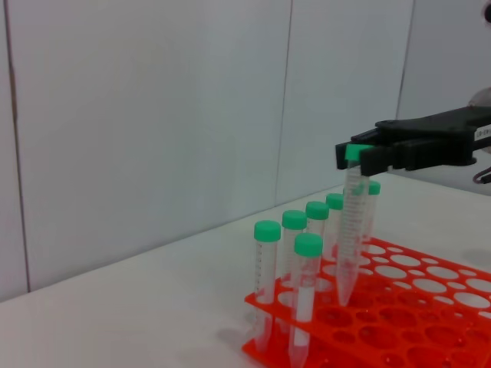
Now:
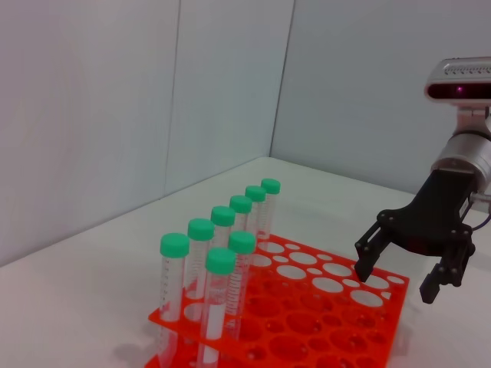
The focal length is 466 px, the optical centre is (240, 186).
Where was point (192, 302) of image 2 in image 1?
[286, 290]
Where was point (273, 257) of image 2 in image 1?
[372, 258]
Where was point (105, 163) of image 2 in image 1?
[217, 172]
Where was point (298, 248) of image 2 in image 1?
[401, 251]
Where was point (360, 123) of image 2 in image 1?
hidden
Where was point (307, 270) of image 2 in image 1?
[408, 271]
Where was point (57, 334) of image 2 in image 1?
[170, 315]
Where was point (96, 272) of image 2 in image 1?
[206, 267]
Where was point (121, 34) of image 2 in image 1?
[231, 55]
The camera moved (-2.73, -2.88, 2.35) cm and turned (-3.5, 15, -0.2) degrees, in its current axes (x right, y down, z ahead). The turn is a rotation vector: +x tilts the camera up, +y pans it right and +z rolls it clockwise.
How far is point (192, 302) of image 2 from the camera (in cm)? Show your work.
Same point in image 1: (286, 290)
Lens distortion: small
With the camera's turn undone = (286, 290) rotated by (3.5, -15, 0.2) degrees = (163, 261)
Parallax in y = 261 − 302 = -41 px
Pixels from centre = 261 − 186 = 75 px
Depth = (focal length × move down − pixels from centre × move ahead) / parallax = (466 × (-2.88) − 75 × 2.35) / (-41) = (-1342.08 − 176.25) / (-41) = -1518.33 / (-41) = 37.0 cm
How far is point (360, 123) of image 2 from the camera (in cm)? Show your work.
Same point in image 1: hidden, so can't triangulate
Depth by eye ≈ 91.3 cm
